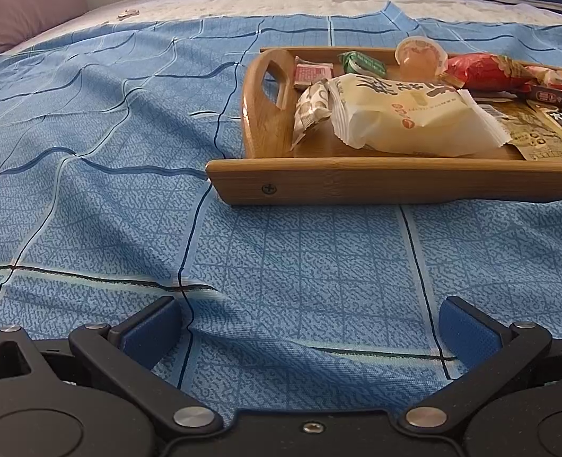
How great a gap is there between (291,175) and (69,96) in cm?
33.9

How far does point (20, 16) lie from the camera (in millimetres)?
1007

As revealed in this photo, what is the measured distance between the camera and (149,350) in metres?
0.111

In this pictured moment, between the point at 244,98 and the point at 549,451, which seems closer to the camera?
the point at 549,451

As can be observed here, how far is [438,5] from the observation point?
87.9 centimetres

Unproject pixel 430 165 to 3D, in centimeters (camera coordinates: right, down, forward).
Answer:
(7.5, -3.1, 18.8)

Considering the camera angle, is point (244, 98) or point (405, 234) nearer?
point (405, 234)

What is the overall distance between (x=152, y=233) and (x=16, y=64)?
738 millimetres

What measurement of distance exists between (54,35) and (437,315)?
1293 millimetres

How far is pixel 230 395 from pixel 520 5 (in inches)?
57.08

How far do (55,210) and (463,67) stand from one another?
1.106 feet

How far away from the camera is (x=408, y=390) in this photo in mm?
119

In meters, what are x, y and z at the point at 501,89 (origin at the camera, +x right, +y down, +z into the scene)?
(0.198, -0.124, 0.303)

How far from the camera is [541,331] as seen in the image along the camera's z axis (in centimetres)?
8.2

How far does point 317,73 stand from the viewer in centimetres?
34.3

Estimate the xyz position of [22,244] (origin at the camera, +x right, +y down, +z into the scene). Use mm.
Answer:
(-146, 11, 188)

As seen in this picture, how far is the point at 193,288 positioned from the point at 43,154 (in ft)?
0.614

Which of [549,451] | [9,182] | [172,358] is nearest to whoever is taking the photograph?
[549,451]

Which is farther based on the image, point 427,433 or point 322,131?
point 322,131

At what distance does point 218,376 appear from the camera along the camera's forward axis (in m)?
0.129

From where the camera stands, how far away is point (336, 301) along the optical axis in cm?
15.6

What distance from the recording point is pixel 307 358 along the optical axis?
0.131m

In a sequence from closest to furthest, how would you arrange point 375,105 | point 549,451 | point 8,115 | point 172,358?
point 549,451, point 172,358, point 375,105, point 8,115
